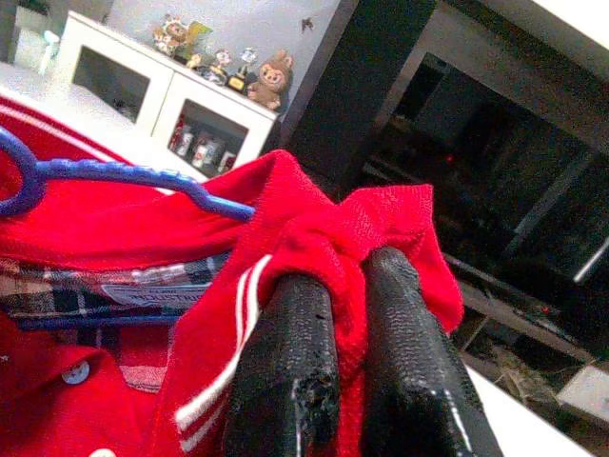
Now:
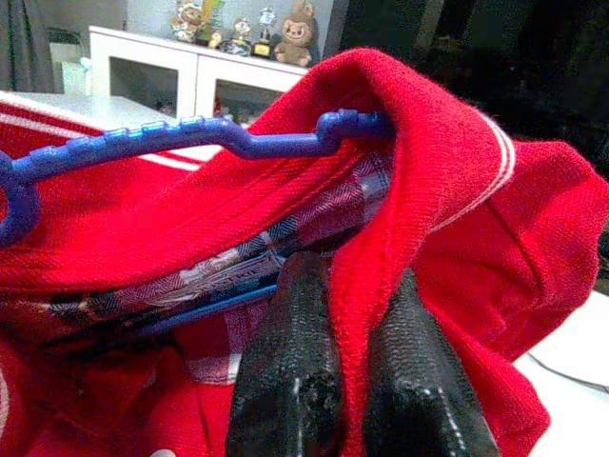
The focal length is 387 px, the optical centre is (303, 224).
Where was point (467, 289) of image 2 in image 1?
hidden
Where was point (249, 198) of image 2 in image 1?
moved
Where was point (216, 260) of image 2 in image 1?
moved
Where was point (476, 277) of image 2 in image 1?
hidden
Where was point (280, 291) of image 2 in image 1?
on the gripper
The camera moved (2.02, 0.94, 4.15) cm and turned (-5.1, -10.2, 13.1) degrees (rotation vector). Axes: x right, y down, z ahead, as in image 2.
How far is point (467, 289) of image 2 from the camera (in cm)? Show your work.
Same point in image 1: hidden, so can't triangulate
Depth ≈ 12.1 cm
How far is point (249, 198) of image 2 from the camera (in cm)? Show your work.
Same point in image 1: it moved, so can't triangulate
Depth ≈ 9.8 cm
